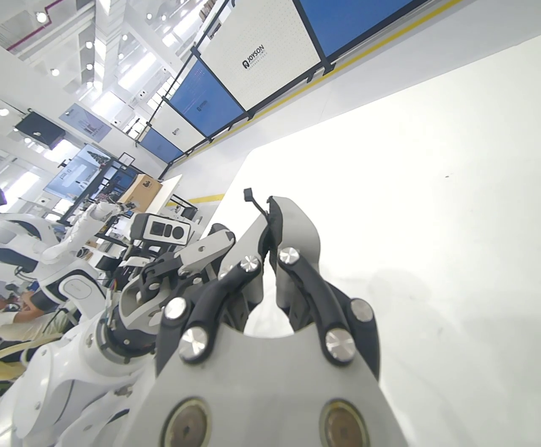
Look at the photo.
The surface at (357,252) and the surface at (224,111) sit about 3.55 m from each other.
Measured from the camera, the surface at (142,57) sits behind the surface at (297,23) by 2.11 m.
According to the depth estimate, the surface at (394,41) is 1.68 m from the camera.
